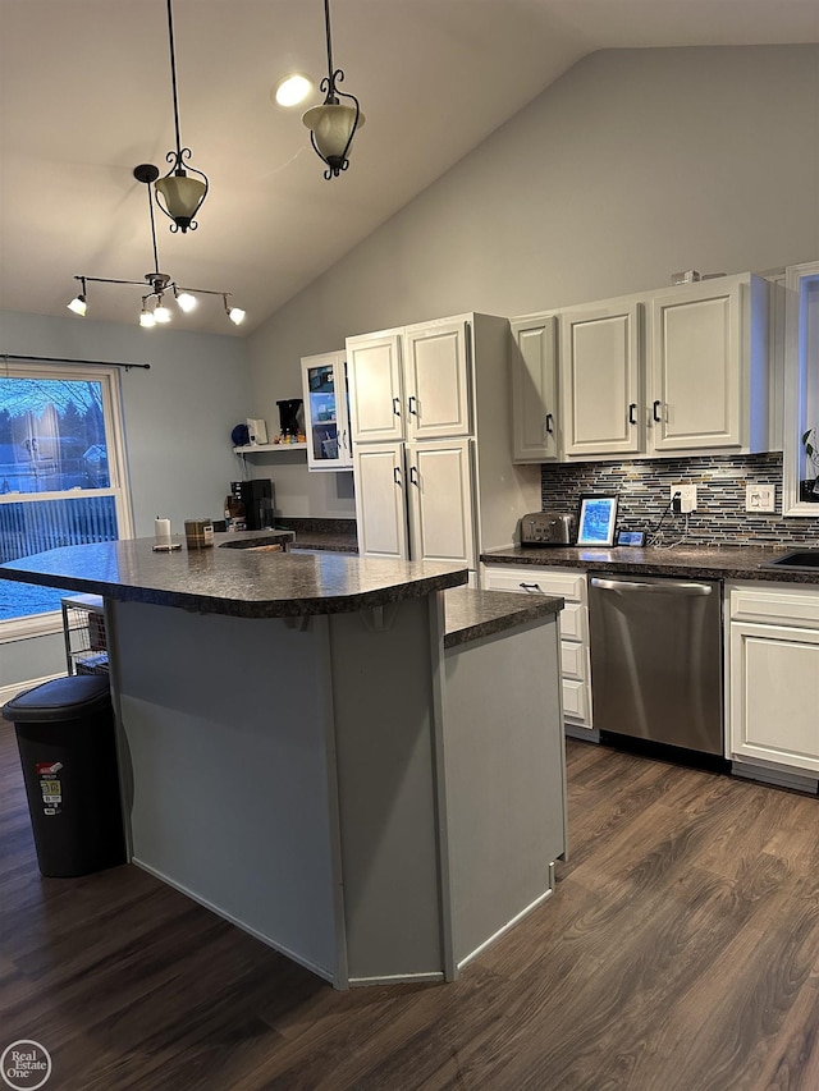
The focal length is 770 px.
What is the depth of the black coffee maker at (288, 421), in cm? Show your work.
Edges: (288, 399), (294, 438)
Real span ≈ 28.1 cm
Span in the image = sqrt((294 - 288)^2 + (438 - 399)^2) = 39 px
Depth = focal length * real span / span in the image = 770 * 28.1 / 39 = 554.8 cm
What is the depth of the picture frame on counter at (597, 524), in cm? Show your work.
Edges: (597, 496), (597, 547)
Real span ≈ 25.9 cm
Span in the image = 547 - 496 = 51 px
Depth = focal length * real span / span in the image = 770 * 25.9 / 51 = 391.0 cm
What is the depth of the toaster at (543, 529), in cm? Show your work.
Edges: (518, 529), (575, 529)
Real span ≈ 29.4 cm
Span in the image = 575 - 518 = 57 px
Depth = focal length * real span / span in the image = 770 * 29.4 / 57 = 397.2 cm
